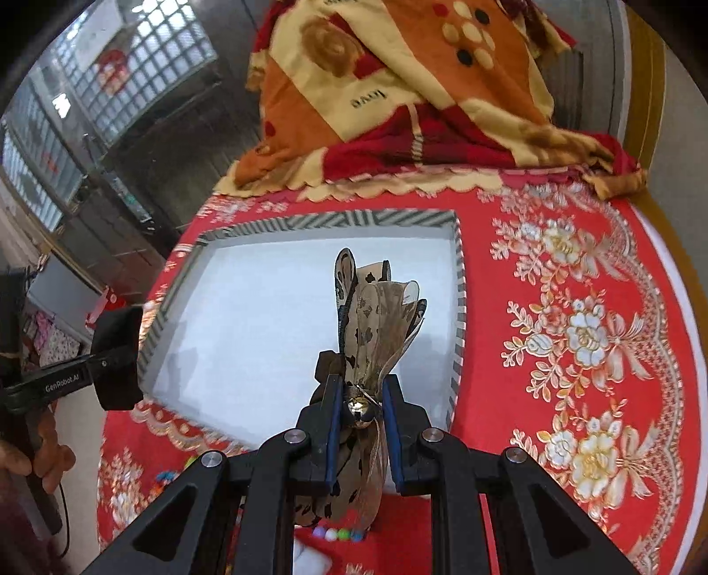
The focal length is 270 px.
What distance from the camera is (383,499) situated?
0.159m

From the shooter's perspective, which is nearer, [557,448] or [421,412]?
[421,412]

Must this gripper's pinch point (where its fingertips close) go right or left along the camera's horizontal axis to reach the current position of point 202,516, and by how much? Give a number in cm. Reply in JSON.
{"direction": "left", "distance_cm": 3.8}

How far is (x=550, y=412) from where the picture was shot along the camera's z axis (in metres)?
0.156

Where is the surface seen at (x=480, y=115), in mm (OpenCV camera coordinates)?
(173, -277, 277)

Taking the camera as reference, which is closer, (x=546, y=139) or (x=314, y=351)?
(x=314, y=351)

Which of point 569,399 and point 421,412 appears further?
point 569,399

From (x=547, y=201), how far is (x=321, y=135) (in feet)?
1.142

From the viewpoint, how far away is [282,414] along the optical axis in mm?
207

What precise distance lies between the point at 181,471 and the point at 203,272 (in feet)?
0.847

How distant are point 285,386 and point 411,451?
0.543 feet

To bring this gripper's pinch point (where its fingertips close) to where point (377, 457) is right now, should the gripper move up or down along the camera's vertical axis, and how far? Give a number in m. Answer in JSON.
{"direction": "down", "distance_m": 0.029}

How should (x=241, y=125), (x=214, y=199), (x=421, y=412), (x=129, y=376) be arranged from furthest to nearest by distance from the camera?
(x=241, y=125) → (x=214, y=199) → (x=129, y=376) → (x=421, y=412)

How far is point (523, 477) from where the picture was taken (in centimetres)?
5.5

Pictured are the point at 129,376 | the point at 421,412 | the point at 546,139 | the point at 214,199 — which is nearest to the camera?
the point at 421,412

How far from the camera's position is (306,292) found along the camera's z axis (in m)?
0.265

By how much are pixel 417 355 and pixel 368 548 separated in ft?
0.504

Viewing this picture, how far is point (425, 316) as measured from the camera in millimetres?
219

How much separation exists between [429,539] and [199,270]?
0.393 m

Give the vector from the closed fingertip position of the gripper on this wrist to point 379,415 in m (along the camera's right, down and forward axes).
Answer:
(0.009, 0.007, -0.018)

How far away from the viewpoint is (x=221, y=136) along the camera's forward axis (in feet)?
1.915

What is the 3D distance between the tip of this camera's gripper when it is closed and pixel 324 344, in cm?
10.5

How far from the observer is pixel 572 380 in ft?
0.529

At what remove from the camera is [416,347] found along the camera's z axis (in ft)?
0.682

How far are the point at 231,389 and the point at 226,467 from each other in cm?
18.7

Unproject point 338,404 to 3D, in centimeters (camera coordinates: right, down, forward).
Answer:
(-0.7, 3.4, 9.8)

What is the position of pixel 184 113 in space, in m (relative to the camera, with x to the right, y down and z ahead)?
(-0.486, -0.565, 0.497)
